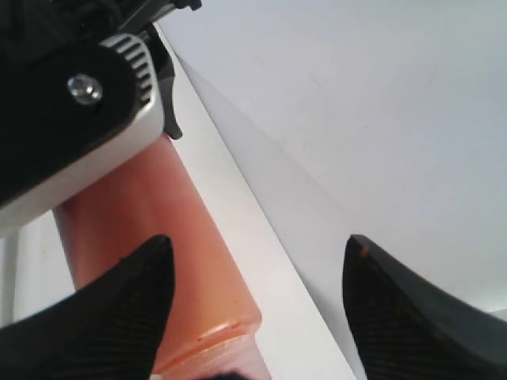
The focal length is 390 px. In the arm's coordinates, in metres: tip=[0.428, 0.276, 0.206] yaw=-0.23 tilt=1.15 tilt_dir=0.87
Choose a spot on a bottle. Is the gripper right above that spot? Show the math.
Bottle: pixel (204, 332)
Going straight down, the gripper lands: below the image
Offset right in the image ~ -0.011 m
Offset up in the image ~ -0.014 m, ignoring height (the point only appears above the landing spot because of the viewpoint)
Image right, in the arm's axes = (cos(yaw), sin(yaw)) = (cos(-0.23), sin(-0.23)) = (0.974, -0.228)
Image up, in the arm's axes = (-sin(yaw), cos(yaw)) = (0.228, 0.974)
Move = offset right * image right + offset up * image up = -0.011 * (0.974, -0.228) + (-0.014) * (0.228, 0.974) = (-0.014, -0.011) m
Goal = tip + move = (0.428, 0.276) + (-0.014, -0.011) = (0.414, 0.265) m
Length of the move = sqrt((-0.014)**2 + (-0.011)**2) = 0.018 m
Lined up (within 0.02 m)? 0.018 < 0.02, so yes
